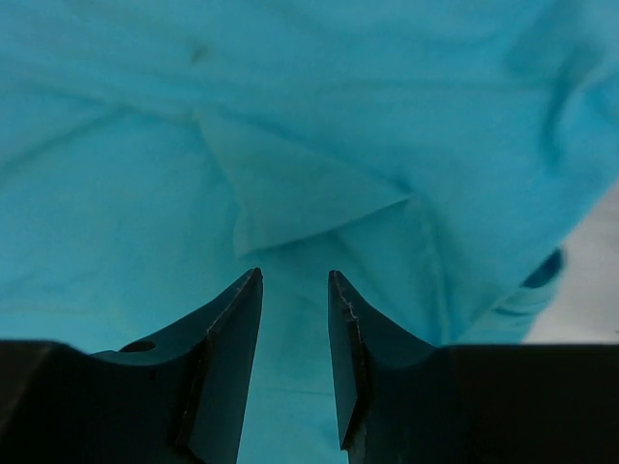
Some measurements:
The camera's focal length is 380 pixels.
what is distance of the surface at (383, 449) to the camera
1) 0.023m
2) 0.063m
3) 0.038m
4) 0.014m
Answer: 2) 0.063m
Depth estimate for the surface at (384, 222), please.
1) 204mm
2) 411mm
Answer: 1) 204mm
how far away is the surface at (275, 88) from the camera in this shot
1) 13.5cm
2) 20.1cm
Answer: 2) 20.1cm
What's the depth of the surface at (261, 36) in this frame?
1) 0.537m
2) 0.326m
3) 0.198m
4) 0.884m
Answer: 3) 0.198m
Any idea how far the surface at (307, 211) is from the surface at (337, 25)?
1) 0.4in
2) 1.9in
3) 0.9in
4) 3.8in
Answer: 4) 3.8in
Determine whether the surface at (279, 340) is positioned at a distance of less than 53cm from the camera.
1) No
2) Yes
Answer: 2) Yes
